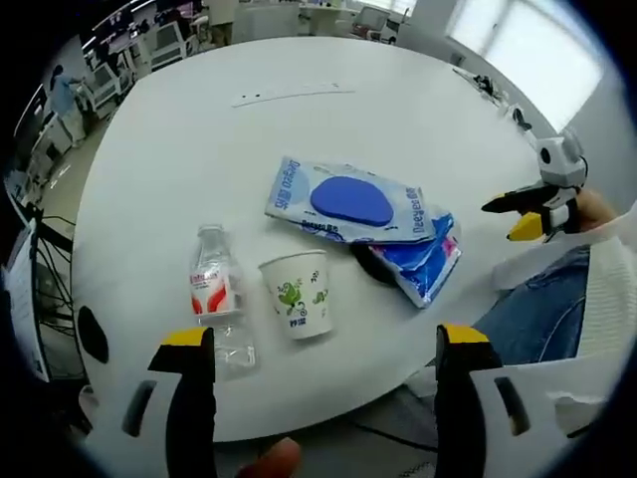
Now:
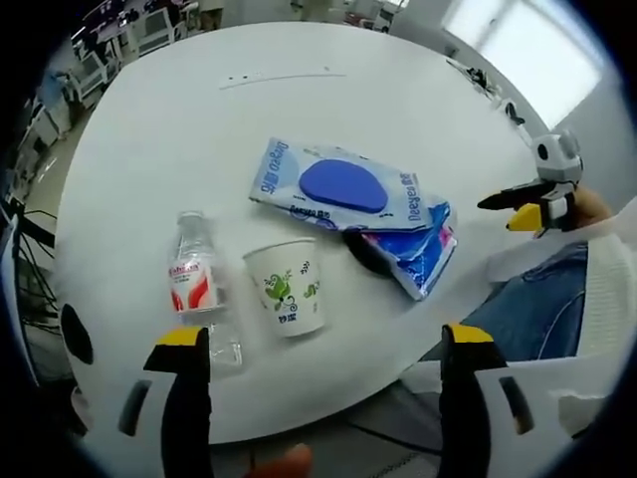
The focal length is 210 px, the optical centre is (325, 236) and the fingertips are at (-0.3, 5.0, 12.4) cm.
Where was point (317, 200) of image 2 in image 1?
[326, 215]
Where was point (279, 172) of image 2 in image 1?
[291, 189]
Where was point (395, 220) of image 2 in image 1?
[400, 233]
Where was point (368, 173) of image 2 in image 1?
[375, 189]
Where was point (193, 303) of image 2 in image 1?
[212, 307]
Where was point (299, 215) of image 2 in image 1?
[310, 229]
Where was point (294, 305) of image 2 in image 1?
[304, 310]
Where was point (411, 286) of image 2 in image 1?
[414, 294]
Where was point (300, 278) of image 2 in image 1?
[309, 286]
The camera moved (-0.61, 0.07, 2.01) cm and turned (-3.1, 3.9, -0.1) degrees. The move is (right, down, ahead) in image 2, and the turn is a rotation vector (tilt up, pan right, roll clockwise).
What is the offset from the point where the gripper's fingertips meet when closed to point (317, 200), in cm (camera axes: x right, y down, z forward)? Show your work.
Match in image 1: (326, 215)
Lens distortion: small
Corrected for the turn = (326, 215) rotated by (3.1, -3.9, 0.1) degrees = (312, 203)
Parallax in x = 312 - 317 = -5 px, too small to triangulate
Depth ≈ 23.5 cm
Right of the camera = (x - centre x) * depth / focal length = (317 - 325) * 23.5 / 210 = -0.9 cm
Down from the camera = (y - centre y) * depth / focal length = (200 - 236) * 23.5 / 210 = -4.0 cm
From the fingertips = (right, down, depth) - fingertips = (-0.9, -4.0, 23.5) - (-0.3, 5.0, 12.4) = (-0.6, -9.0, 11.1) cm
Between the fingers? no
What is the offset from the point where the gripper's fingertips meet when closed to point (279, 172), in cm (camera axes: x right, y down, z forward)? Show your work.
Match in image 1: (291, 189)
Lens distortion: small
Corrected for the turn = (291, 189) rotated by (3.1, -3.9, 0.1) degrees = (276, 176)
Parallax in y = 176 - 172 = 4 px, too small to triangulate
Depth ≈ 23.2 cm
Right of the camera ≈ -5.3 cm
Down from the camera ≈ -7.4 cm
From the fingertips = (right, down, depth) - fingertips = (-5.3, -7.4, 23.2) - (-0.3, 5.0, 12.4) = (-5.0, -12.4, 10.8) cm
Between the fingers? no
